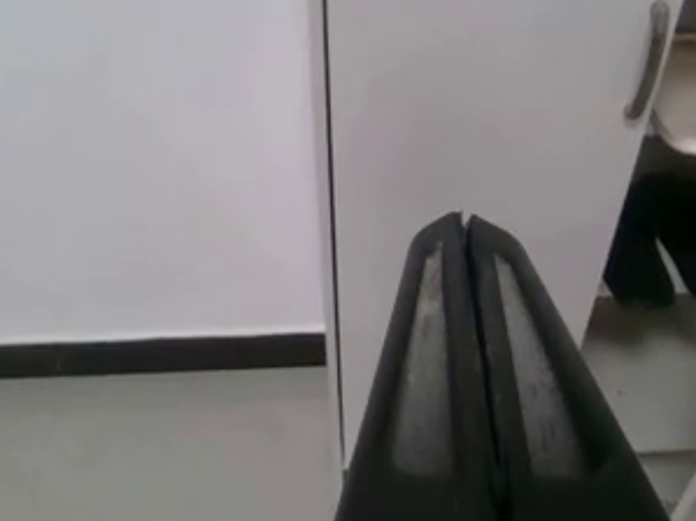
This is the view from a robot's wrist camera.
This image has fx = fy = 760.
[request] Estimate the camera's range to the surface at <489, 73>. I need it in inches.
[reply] Approximately 21.6 inches
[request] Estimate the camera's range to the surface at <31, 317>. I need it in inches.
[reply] Approximately 44.0 inches
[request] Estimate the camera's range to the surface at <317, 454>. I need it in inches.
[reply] Approximately 43.1 inches
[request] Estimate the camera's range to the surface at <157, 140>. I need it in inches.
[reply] Approximately 36.3 inches
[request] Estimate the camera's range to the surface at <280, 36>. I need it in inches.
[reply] Approximately 33.0 inches
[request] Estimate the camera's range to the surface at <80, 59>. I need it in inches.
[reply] Approximately 33.5 inches
